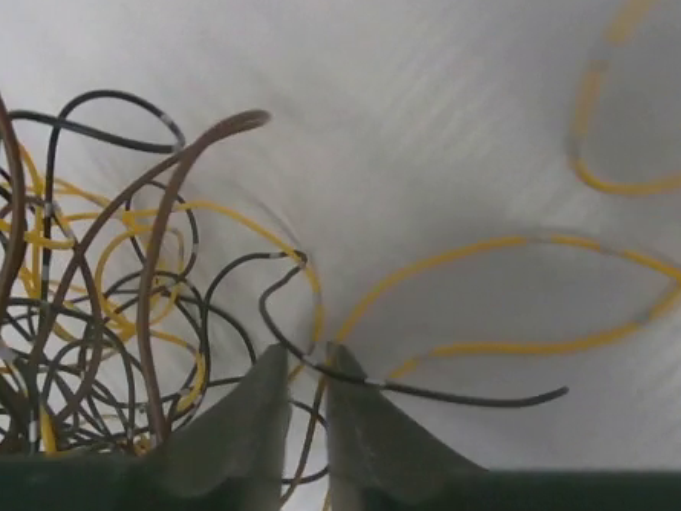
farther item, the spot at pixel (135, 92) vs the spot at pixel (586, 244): The spot at pixel (135, 92).
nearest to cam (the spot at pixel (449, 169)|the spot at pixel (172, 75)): The spot at pixel (449, 169).
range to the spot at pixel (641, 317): 12.7 cm.
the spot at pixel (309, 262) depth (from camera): 15.5 cm.
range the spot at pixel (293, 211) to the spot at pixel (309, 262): 1.4 cm.
